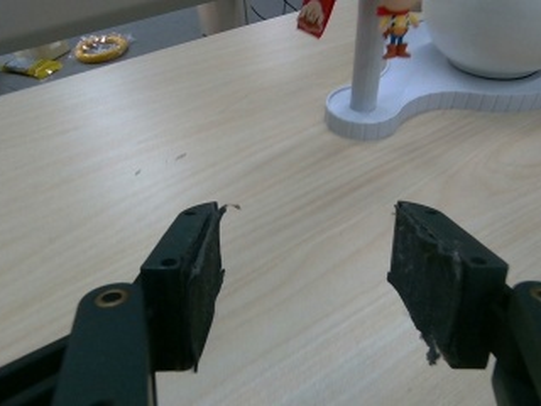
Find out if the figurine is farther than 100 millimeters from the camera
Yes

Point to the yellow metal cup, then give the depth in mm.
Yellow metal cup not found

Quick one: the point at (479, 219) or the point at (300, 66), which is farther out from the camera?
point at (300, 66)

